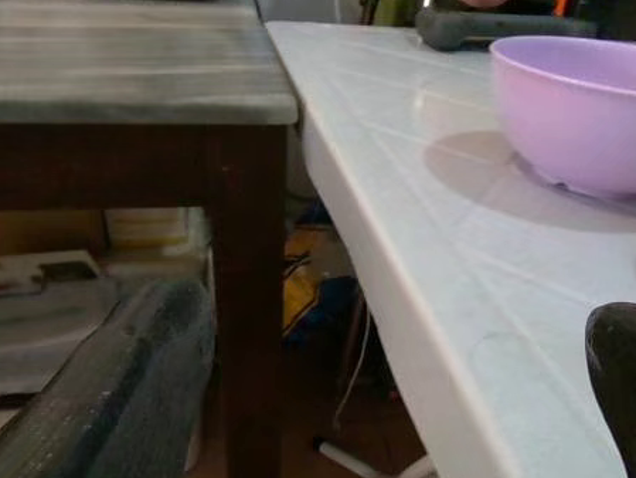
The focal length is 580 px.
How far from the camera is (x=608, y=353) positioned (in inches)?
3.53

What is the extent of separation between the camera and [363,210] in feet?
0.954

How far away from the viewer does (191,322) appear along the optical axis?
0.291ft

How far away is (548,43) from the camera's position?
1.155 ft

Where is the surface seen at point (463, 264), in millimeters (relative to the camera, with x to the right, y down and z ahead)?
(62, 11, 241)

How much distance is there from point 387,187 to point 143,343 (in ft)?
0.790

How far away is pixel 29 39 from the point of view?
20.14 inches

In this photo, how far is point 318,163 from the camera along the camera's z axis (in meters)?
0.386

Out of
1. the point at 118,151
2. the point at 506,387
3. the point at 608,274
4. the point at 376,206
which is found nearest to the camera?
the point at 506,387

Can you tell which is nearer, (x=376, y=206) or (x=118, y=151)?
(x=376, y=206)

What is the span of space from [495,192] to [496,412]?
0.165m

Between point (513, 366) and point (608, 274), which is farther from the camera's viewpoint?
point (608, 274)

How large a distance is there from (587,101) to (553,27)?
1.410ft

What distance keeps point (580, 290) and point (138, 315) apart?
0.195m

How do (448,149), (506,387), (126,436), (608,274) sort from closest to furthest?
(126,436) → (506,387) → (608,274) → (448,149)

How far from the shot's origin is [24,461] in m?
0.058

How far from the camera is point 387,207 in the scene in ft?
0.936

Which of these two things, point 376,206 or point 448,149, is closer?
point 376,206

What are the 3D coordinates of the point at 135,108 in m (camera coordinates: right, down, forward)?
(-0.119, -0.085, 0.393)

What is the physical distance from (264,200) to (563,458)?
34.4 cm

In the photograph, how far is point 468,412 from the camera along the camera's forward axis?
0.177 metres

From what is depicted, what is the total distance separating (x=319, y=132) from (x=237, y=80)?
0.329ft

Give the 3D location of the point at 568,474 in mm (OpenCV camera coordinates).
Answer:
(68, 64, 146)
